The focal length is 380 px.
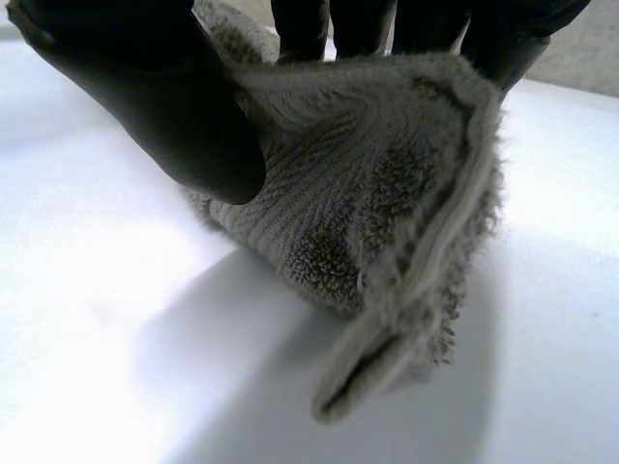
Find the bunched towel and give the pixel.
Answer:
(378, 203)

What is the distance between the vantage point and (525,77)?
608 mm
